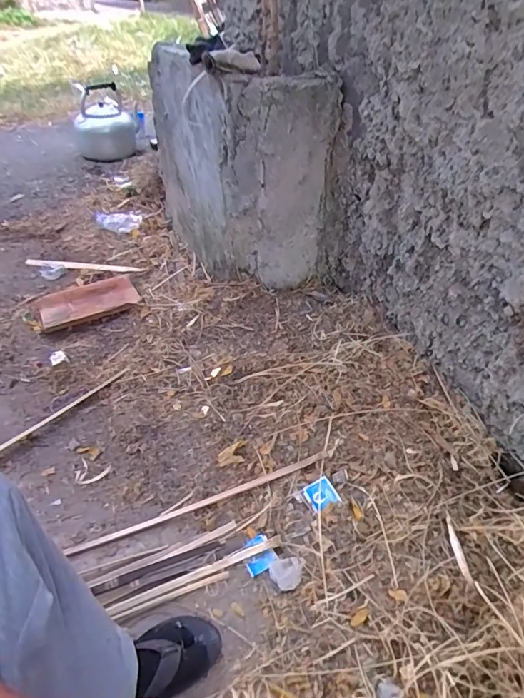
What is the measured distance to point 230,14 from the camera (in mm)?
1469

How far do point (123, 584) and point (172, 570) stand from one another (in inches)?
3.39

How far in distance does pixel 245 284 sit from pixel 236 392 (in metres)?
0.37

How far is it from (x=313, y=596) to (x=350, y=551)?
4.20 inches

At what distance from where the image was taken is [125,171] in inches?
85.22

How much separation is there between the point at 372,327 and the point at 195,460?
21.69 inches

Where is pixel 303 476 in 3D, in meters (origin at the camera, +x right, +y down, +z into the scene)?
(0.086, 0.268, 0.977)

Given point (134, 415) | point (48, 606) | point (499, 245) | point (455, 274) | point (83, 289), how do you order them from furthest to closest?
point (83, 289), point (134, 415), point (455, 274), point (499, 245), point (48, 606)

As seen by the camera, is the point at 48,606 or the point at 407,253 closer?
the point at 48,606

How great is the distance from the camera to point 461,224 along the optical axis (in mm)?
960

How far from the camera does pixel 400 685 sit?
2.299 ft

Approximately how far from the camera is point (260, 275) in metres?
1.37

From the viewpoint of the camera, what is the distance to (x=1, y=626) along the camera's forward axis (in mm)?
390

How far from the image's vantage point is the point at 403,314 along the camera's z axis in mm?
1187

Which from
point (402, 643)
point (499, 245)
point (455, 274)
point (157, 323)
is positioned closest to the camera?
point (402, 643)

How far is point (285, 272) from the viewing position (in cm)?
140.4

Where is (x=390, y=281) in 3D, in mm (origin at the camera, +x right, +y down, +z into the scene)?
(328, -172, 1188)

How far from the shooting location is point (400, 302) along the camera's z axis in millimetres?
1181

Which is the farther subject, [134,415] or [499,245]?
[134,415]

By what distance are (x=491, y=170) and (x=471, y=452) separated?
0.56m

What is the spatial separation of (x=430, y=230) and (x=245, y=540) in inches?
30.09

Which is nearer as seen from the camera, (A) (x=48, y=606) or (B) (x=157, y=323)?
(A) (x=48, y=606)

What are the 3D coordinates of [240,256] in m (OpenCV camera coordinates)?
(-0.062, -0.271, 1.363)
